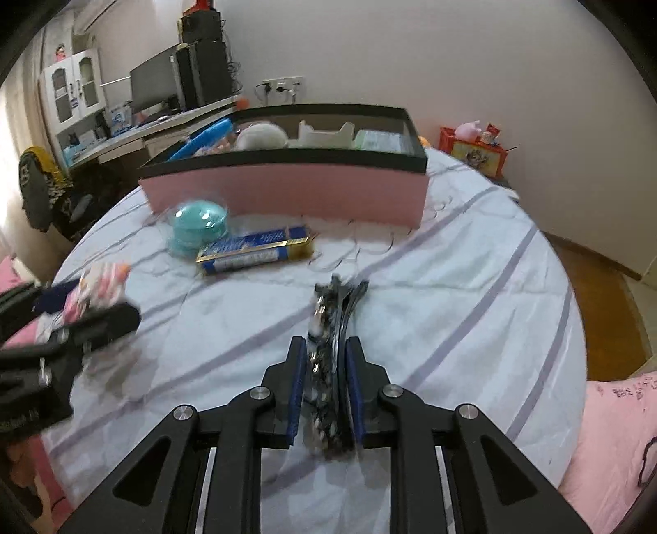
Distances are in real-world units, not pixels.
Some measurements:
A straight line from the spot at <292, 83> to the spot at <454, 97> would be 84.3 cm long.
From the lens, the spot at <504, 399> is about 9.0 cm away.
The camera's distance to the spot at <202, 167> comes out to 18.2 cm.
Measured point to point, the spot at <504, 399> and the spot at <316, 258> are 13.9 cm apart.
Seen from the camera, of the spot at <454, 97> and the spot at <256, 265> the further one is the spot at <454, 97>.
